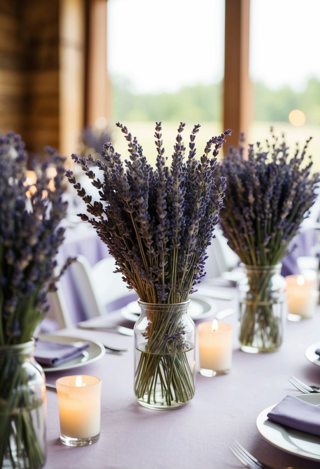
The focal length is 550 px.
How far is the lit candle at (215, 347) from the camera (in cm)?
113.5
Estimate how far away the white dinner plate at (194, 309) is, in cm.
155.9
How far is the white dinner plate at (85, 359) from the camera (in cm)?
120.9
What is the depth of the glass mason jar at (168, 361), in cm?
95.2
